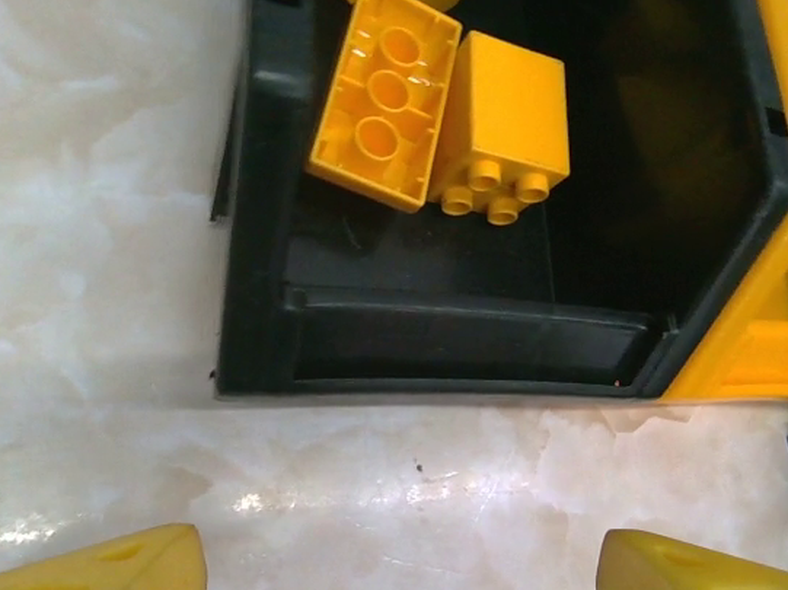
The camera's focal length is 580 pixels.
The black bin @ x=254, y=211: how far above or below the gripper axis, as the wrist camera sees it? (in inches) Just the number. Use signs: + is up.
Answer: 2.0
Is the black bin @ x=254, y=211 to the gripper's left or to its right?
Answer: left
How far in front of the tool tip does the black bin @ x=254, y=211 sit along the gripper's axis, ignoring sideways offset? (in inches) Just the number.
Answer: 1.0
